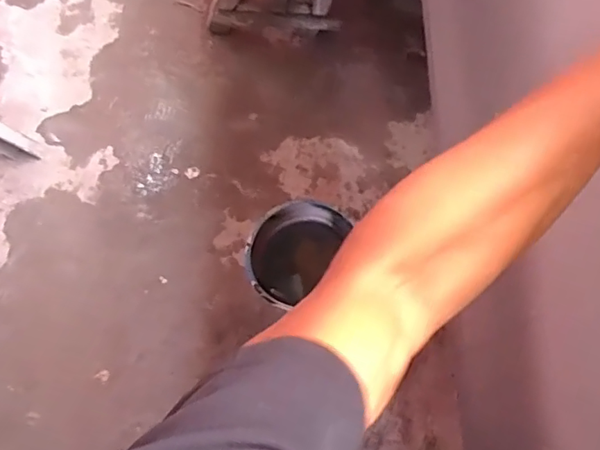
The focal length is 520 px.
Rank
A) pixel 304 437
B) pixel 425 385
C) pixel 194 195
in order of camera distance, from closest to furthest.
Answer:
1. pixel 304 437
2. pixel 425 385
3. pixel 194 195

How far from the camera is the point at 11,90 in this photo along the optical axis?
1.645 metres

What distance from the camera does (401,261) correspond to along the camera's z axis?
269mm

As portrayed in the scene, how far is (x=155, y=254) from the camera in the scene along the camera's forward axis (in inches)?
62.41

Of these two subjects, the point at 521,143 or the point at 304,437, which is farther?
the point at 521,143

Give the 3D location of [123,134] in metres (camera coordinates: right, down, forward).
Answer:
(-0.550, -0.282, 1.626)

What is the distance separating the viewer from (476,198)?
0.890 ft

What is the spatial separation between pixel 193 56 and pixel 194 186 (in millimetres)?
427

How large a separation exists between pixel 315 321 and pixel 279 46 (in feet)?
5.206

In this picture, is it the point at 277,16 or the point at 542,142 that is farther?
the point at 277,16

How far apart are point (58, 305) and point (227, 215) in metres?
0.602

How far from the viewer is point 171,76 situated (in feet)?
5.300

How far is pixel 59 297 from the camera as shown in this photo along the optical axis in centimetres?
160.4

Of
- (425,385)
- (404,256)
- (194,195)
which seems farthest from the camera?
(194,195)

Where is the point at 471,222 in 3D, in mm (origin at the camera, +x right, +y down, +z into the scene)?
(90, -1, 274)

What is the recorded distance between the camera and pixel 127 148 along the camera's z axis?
5.271ft

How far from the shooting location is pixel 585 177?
288mm

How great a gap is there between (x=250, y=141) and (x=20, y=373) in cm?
105.1

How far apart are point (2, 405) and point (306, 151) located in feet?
4.136

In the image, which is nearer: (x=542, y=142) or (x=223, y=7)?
(x=542, y=142)

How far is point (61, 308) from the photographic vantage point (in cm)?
162.8

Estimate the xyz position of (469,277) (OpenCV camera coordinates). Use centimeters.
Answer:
(9.2, 2.8, 28.3)

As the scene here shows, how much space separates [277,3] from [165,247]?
0.821m
